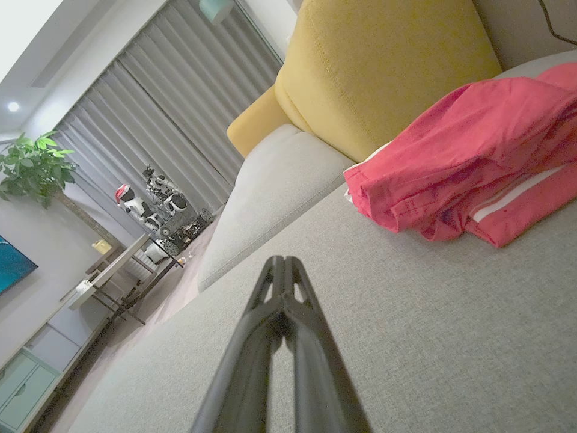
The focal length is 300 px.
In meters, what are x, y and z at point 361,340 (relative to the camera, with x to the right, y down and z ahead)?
(0.059, 0.100, 0.234)

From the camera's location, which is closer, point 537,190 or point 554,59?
point 537,190

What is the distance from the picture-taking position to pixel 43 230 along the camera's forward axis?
290.9 centimetres

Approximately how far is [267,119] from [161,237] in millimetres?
1808

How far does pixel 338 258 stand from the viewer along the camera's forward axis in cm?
33.4

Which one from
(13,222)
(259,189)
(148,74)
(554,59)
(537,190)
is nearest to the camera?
(537,190)

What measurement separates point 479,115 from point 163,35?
3.988 m

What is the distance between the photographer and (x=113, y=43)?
129.50 inches

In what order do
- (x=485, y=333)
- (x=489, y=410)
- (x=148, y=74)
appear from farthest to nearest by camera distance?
(x=148, y=74), (x=485, y=333), (x=489, y=410)

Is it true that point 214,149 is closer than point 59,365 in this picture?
No

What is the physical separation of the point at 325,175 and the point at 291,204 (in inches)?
4.54

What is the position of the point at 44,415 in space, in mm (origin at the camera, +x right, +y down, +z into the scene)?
(-1821, 1478, 1989)

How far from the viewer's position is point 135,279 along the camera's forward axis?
135.70 inches

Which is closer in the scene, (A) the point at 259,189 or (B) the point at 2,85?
(A) the point at 259,189

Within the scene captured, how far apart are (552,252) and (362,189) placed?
135 millimetres

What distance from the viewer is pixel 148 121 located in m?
3.640

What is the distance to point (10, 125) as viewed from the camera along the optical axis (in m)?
3.253

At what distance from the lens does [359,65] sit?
1.936 feet

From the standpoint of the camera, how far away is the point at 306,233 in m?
0.444

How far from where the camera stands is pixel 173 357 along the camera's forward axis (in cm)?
41.9

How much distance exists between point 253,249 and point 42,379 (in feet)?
7.017

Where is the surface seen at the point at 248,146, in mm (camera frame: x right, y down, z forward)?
(-392, -686, 2983)

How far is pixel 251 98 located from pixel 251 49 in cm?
51.5
